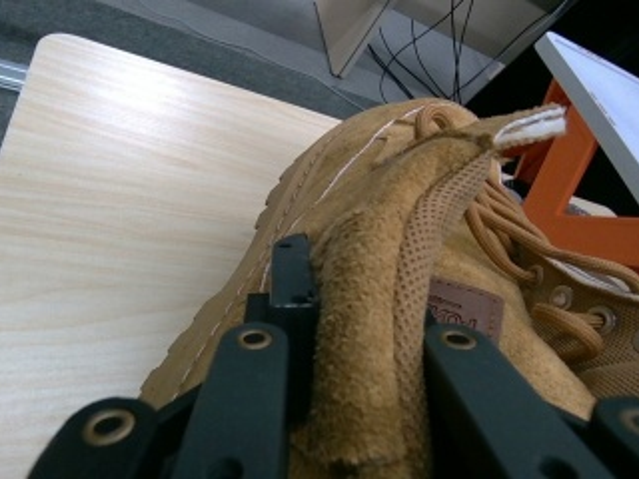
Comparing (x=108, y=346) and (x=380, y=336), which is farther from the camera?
(x=108, y=346)

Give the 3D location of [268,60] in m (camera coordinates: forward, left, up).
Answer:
(1.615, 0.193, 0.671)

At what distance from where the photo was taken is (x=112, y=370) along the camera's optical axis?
9.06 inches

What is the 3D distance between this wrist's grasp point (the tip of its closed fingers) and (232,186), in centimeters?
24.4

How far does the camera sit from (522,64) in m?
1.394

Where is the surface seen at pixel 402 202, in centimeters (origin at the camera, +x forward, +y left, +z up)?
(9.3, -1.7, 0.8)

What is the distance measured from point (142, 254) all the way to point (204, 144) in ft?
0.388

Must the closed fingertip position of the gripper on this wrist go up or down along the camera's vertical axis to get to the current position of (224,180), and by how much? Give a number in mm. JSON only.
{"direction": "up", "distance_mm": 54}

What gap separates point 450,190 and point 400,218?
17 millimetres

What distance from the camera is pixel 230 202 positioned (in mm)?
332

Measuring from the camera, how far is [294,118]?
42.9 cm

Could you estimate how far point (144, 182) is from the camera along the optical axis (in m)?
0.301

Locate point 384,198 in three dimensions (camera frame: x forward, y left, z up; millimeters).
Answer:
(93, -14, 9)

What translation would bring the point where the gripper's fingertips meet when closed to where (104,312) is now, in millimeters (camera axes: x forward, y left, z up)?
(130, 127, -35)

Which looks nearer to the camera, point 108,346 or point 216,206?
point 108,346

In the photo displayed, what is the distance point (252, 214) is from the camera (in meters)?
0.338

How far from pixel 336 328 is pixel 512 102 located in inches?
61.32

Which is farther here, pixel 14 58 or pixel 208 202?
pixel 14 58

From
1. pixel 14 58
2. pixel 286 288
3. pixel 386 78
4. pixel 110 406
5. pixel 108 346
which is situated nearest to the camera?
pixel 110 406

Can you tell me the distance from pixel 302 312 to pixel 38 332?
0.207 metres

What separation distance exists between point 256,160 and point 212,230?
90 millimetres

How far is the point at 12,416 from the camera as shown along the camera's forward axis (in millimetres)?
197

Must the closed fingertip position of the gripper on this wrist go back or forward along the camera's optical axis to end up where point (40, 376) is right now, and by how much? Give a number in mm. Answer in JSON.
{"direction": "forward", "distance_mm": 98}

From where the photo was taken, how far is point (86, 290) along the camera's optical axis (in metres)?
0.245

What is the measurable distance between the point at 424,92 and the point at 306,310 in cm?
218.0

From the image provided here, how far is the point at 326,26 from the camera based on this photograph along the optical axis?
6.227 feet

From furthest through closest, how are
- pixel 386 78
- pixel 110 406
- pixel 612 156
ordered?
pixel 386 78
pixel 612 156
pixel 110 406
